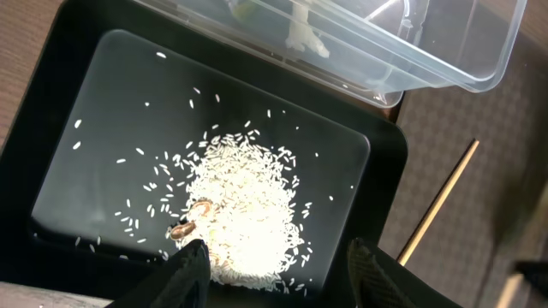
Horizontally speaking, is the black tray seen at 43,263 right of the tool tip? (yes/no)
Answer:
No.
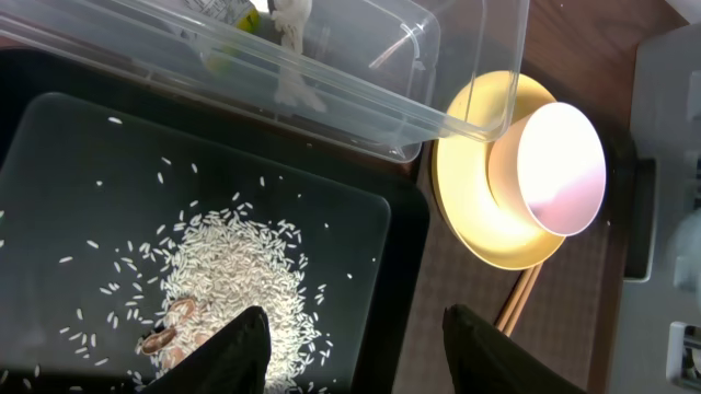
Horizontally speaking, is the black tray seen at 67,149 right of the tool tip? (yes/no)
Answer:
No.
